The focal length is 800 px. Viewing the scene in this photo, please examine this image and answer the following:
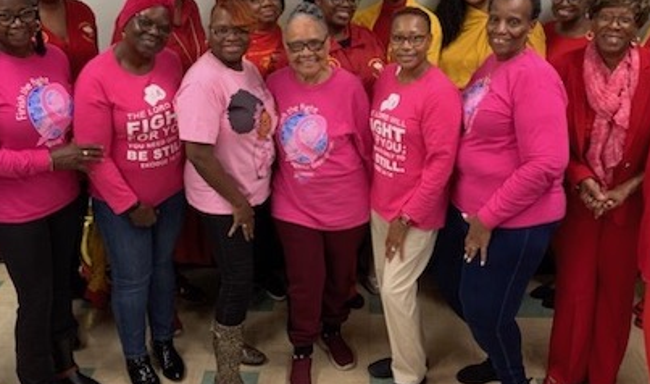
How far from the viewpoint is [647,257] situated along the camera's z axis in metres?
2.40

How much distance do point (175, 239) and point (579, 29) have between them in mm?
1800

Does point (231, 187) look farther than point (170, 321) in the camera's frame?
No

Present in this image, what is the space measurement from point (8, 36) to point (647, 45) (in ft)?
7.68

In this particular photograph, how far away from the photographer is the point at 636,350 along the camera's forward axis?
10.7 feet

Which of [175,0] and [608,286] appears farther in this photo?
[175,0]

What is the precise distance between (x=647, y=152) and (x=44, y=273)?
199 centimetres

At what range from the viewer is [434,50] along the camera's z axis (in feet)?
10.6

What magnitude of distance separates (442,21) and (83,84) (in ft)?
5.27

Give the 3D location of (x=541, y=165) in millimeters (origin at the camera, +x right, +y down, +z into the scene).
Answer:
(631, -78, 2325)

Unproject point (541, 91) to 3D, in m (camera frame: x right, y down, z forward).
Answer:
(0.63, -0.29, 2.31)

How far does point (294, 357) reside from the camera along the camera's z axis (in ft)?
10.1

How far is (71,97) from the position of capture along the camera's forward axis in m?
2.58

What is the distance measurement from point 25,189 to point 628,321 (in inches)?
81.1

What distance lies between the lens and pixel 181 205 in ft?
9.41

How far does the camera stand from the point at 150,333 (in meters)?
3.25

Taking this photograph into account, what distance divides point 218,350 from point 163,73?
100 centimetres

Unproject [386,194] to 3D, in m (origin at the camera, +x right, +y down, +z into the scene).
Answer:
(0.20, 0.01, 2.65)

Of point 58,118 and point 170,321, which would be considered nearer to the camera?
point 58,118

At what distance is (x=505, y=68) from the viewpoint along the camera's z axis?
7.85 ft

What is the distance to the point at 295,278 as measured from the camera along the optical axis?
2.89 meters
